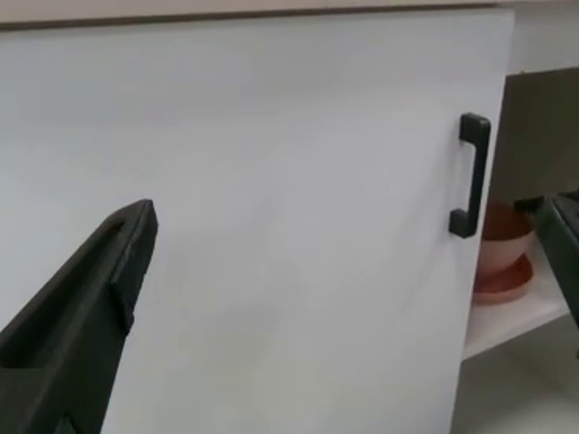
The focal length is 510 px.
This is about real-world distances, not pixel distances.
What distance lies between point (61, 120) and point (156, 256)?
0.092 m

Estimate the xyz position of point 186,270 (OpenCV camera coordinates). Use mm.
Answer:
(-64, 34, 324)

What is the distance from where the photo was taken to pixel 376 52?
1.083ft

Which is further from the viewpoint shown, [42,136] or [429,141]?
[429,141]

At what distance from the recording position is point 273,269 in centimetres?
35.3

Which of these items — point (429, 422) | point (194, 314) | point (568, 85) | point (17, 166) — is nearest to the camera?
point (17, 166)

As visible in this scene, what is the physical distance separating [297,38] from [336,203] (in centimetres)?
11.2

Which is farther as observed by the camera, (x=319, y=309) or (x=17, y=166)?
(x=319, y=309)

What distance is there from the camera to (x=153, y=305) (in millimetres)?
322

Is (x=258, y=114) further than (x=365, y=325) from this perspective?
No

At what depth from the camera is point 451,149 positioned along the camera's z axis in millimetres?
391

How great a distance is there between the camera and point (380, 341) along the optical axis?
0.431 metres

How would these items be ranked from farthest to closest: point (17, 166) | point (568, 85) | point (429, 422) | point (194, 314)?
1. point (568, 85)
2. point (429, 422)
3. point (194, 314)
4. point (17, 166)

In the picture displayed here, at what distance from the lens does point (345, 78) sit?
327 millimetres

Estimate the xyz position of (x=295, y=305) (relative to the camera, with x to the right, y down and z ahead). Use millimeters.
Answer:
(5, 65, 373)

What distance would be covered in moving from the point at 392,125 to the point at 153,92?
0.163 m

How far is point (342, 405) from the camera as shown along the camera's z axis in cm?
43.7

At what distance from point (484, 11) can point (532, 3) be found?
0.050m

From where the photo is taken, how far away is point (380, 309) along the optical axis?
41.7 cm

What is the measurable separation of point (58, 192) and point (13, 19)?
0.084m

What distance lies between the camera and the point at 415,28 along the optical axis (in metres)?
0.337

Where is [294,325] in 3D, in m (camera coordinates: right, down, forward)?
(0.004, 0.081, 0.379)

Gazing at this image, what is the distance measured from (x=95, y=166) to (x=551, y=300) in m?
0.565
